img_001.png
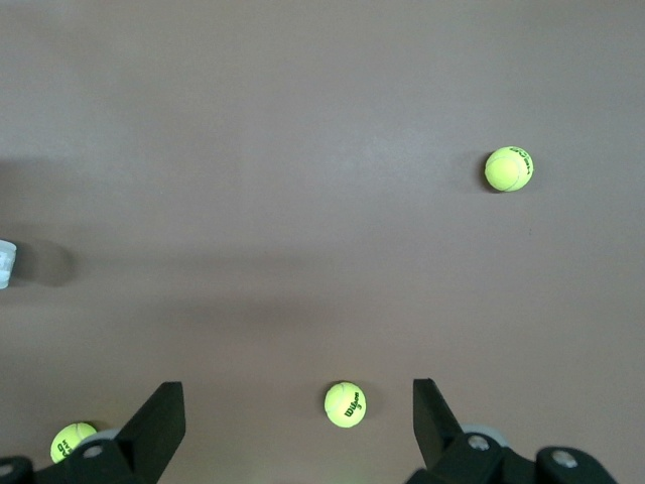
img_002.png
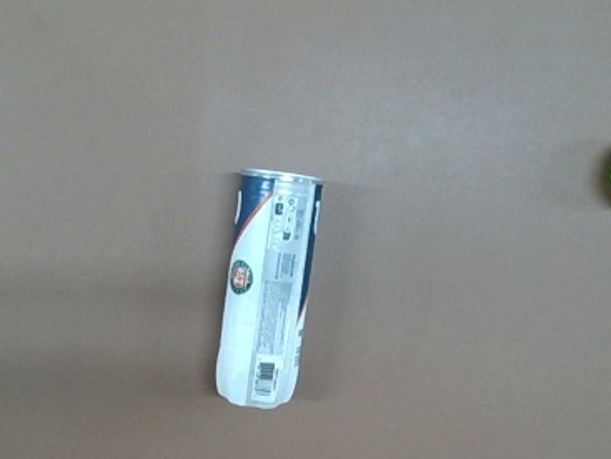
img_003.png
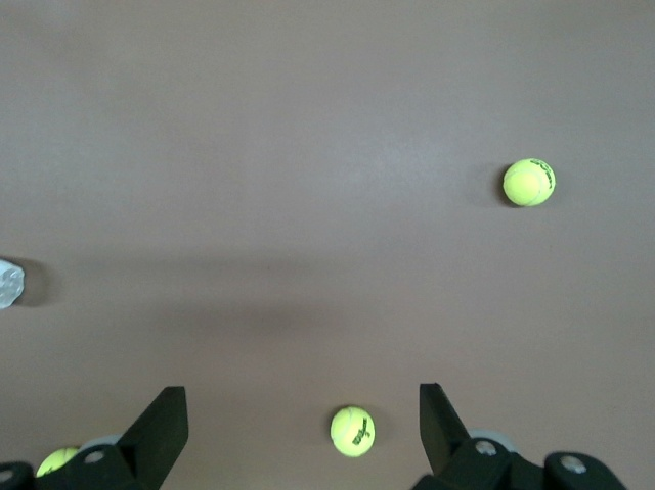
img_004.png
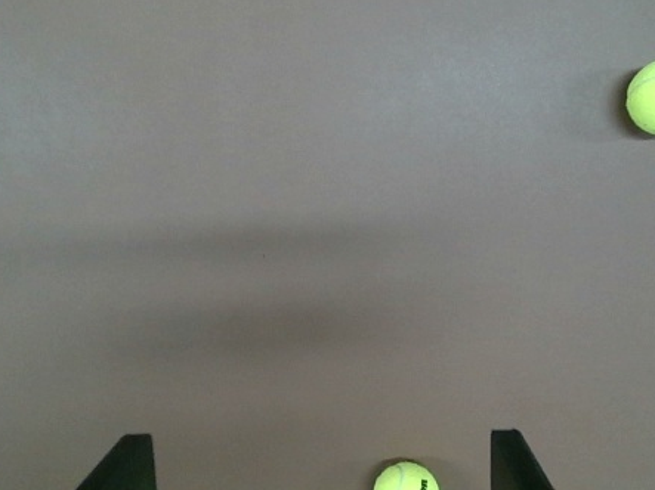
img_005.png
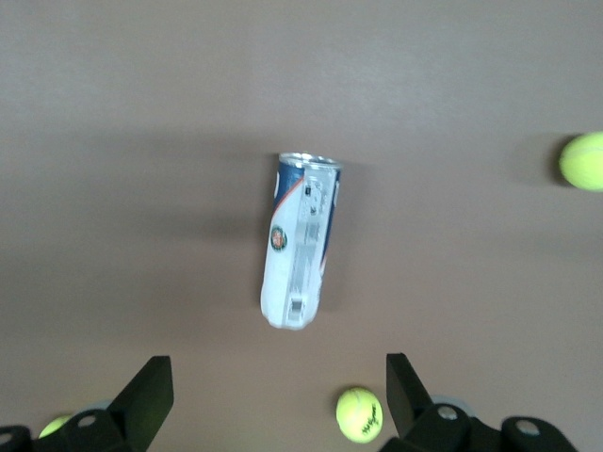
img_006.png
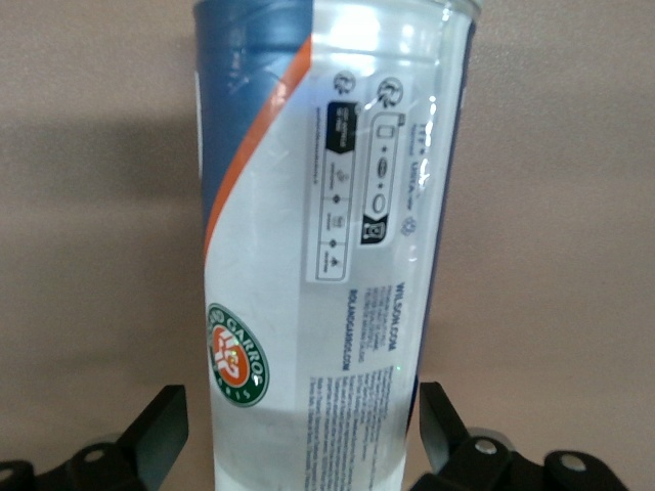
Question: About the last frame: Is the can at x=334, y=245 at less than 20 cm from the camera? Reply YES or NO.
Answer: YES.

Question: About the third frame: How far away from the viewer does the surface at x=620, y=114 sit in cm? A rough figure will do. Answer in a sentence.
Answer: It's roughly 58 cm from the lens.

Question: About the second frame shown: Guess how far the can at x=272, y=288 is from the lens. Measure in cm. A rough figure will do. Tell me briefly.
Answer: Looks like 55 cm.

